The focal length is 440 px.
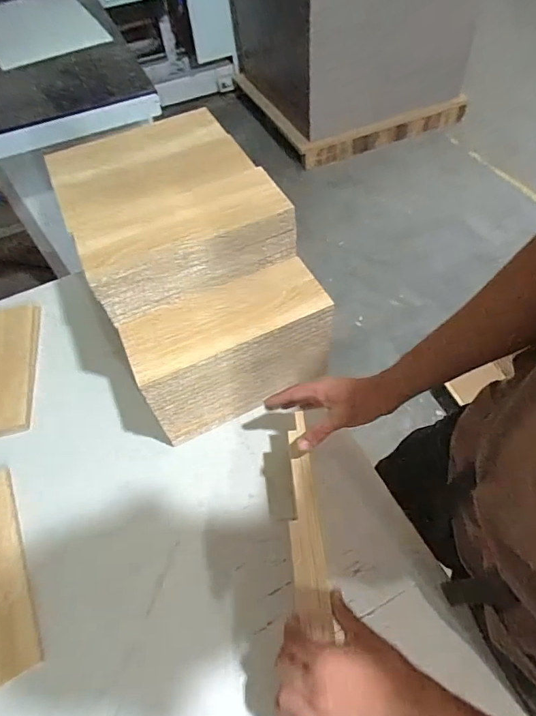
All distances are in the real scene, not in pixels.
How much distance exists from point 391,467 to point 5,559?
62.2cm

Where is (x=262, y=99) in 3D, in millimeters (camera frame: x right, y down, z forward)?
(-30, -1430, 2386)

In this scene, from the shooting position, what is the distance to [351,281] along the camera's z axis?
1.966 m

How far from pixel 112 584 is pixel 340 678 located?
1.104 feet

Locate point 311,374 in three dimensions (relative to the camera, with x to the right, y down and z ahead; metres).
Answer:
(0.076, 0.028, 0.756)

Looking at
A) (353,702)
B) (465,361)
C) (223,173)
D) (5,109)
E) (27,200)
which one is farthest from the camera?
(27,200)

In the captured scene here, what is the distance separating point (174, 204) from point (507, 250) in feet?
6.656

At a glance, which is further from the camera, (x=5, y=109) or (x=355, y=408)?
(x=5, y=109)

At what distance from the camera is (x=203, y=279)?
0.637 m

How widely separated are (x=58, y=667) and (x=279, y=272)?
60.6cm

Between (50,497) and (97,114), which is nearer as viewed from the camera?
(50,497)

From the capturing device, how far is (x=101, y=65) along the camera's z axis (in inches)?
46.58

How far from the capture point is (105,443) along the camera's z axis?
2.424ft

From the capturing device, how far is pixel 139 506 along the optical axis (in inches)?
26.66

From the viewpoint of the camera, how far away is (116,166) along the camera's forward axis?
685mm

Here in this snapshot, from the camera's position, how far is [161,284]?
607mm

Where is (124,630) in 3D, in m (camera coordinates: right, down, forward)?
(-0.187, 0.356, 0.580)

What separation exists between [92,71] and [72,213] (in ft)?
2.762

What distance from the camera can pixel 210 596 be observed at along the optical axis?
598 mm

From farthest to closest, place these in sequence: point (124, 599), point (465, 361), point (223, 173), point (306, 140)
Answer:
point (306, 140), point (223, 173), point (124, 599), point (465, 361)

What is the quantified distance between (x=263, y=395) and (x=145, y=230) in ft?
1.056

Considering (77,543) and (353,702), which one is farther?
(77,543)

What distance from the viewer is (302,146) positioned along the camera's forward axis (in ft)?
8.164
